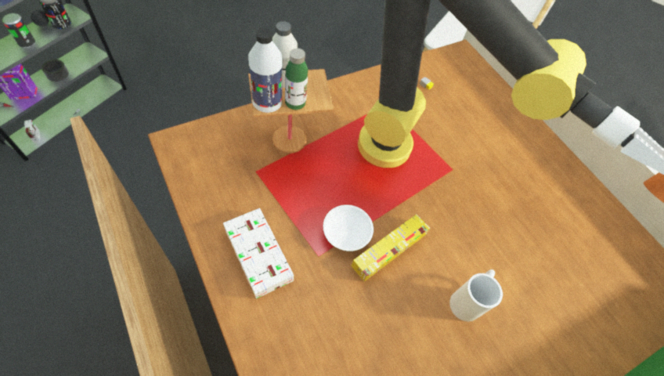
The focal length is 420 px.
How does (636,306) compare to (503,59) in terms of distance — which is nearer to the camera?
(503,59)

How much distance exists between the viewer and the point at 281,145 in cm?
107.4

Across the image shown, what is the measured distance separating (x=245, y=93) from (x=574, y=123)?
1.694 metres

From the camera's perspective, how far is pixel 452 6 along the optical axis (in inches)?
28.44

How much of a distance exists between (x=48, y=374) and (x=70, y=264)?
0.425 metres

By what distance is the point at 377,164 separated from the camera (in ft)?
3.514

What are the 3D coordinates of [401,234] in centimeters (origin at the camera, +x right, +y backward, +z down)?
(15.7, -94.5, 10.5)

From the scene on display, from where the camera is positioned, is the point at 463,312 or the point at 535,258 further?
the point at 535,258

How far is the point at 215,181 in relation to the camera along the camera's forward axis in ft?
3.315

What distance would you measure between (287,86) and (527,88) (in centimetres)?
47.0

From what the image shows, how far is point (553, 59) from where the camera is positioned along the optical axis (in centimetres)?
77.2

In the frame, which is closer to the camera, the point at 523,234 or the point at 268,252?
the point at 268,252

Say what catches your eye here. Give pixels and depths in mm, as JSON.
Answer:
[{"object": "bottle", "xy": [296, 80], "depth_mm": 840}, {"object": "mug", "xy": [481, 292], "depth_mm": 892}, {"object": "box", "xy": [258, 253], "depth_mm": 888}]

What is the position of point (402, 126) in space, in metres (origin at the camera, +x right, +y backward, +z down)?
(0.158, -0.938, -0.138)

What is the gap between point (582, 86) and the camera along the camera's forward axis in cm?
77.1

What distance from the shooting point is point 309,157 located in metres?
1.072

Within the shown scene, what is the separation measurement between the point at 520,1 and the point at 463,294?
174.8 cm

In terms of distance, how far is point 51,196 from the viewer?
189.5cm
